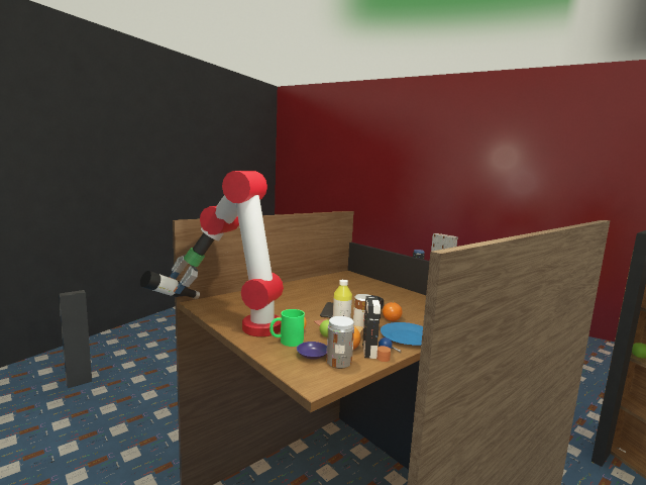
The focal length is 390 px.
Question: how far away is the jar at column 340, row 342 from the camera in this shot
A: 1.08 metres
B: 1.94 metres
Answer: A

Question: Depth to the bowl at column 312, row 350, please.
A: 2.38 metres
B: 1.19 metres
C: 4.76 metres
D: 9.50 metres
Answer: B

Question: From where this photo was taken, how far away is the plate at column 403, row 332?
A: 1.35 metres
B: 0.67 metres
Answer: A

